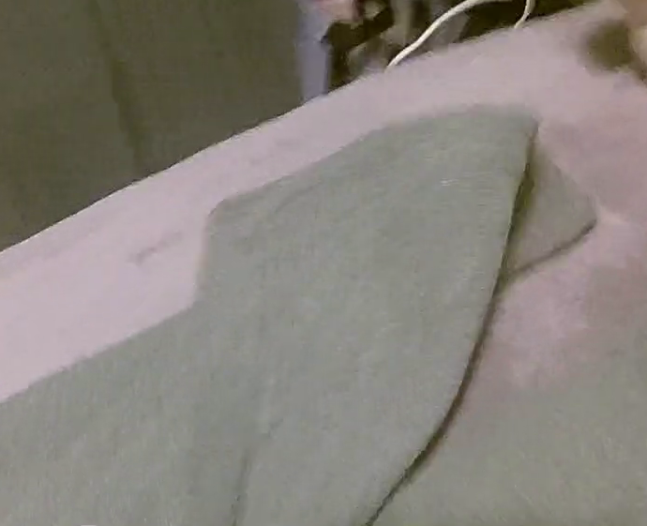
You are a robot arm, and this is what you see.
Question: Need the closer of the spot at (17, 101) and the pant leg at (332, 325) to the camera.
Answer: The pant leg at (332, 325) is closest.

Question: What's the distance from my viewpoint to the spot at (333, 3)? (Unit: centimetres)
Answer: It's 84.7 centimetres away.

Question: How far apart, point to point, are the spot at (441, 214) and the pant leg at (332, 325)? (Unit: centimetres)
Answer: 7.6 centimetres

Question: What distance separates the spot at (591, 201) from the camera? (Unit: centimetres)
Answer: Estimated at 31.4 centimetres.

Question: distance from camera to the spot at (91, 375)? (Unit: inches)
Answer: About 10.4 inches.

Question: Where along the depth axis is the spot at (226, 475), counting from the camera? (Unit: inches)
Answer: It's about 8.7 inches away.

